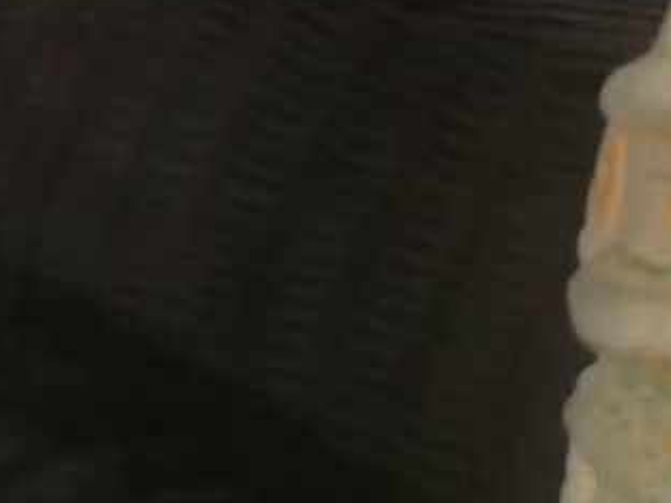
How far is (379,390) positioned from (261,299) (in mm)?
37

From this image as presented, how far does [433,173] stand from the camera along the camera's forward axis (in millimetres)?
304

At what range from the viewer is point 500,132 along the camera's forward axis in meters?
0.299

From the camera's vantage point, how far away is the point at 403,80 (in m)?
0.308

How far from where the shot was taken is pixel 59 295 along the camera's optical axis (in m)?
0.332

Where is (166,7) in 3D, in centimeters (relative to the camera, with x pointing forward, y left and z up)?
(33.1, 4.2, 6.0)

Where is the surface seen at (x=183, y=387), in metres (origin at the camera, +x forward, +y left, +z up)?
(0.317, 0.037, -0.033)

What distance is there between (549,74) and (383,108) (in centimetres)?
3.9

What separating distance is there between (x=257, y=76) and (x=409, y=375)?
0.083 metres

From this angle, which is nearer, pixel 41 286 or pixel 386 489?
pixel 386 489

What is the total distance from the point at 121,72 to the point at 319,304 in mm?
80

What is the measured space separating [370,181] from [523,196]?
37mm

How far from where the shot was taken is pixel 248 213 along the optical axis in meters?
0.318

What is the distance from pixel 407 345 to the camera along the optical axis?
301mm

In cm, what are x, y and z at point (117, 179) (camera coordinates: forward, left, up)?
(33.2, 5.5, 1.8)

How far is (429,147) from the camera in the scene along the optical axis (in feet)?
1.000

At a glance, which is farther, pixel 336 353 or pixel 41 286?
pixel 41 286

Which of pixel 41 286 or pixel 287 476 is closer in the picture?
pixel 287 476

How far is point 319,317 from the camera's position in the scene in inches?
12.12

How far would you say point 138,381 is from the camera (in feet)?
1.054

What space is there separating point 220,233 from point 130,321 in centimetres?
3.2
